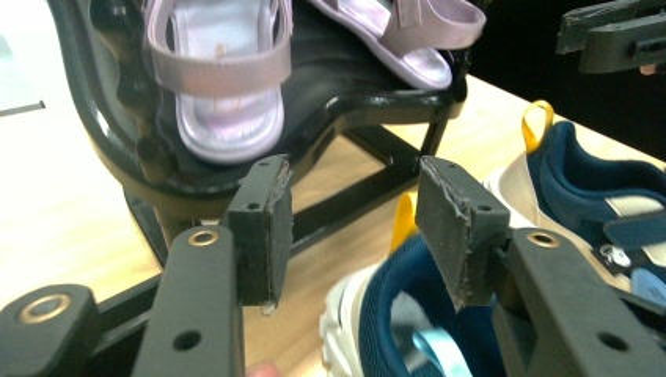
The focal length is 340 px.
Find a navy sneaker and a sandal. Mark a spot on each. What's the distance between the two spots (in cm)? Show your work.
Navy sneaker: at (382, 349), depth ≈ 14.2 cm
Sandal: at (225, 69), depth ≈ 12.8 cm
Gap across the image ≈ 12.8 cm
Depth gap = 14.2 − 12.8 = 1.4 cm
Straight-line distance = √(gap across the image² + depth gap²) = √(12.8² + 1.4²) = 12.9 cm
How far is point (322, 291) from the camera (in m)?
0.242
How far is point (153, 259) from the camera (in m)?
0.245
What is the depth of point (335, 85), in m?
0.233
